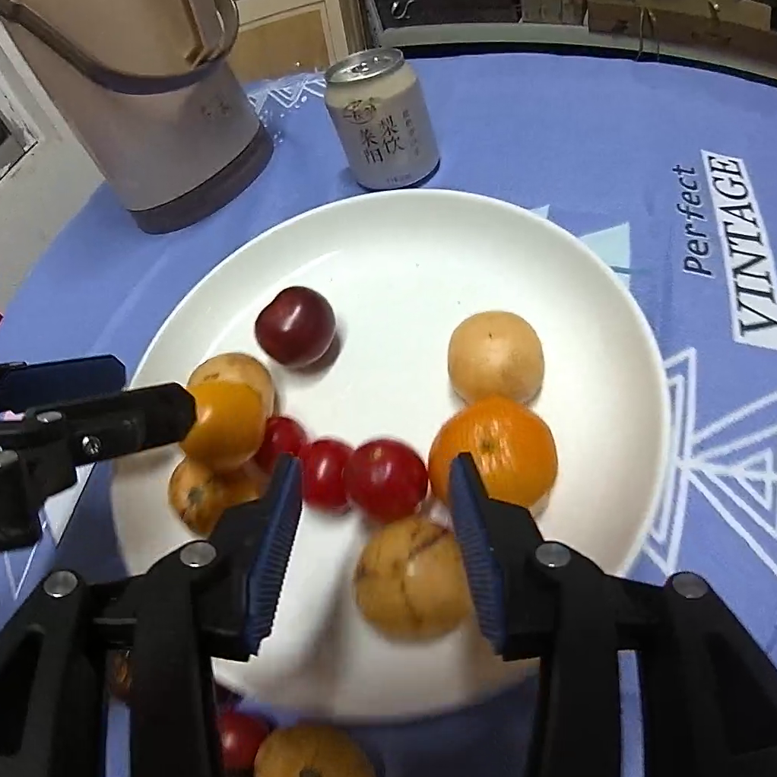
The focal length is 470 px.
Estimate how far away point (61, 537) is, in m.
0.23
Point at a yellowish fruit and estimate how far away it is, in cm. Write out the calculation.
Location: (496, 356)
Edges: (448, 356), (543, 357)
Size in pixels = √((543 − 448)² + (357 − 356)²) = 95 px
True size ≈ 4.0 cm
Distance from the camera = focal length × true size / size in pixels = 470 × 4.0 / 95 = 19.8 cm
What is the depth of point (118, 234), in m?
0.41
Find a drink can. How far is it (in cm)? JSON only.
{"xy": [374, 96], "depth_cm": 25.4}
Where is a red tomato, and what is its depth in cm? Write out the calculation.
Location: (387, 474)
Edges: (355, 451), (418, 508)
Size in pixels = √((418 − 355)² + (508 − 451)²) = 85 px
True size ≈ 3.0 cm
Distance from the camera = focal length × true size / size in pixels = 470 × 3.0 / 85 = 16.6 cm
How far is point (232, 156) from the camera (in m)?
0.36
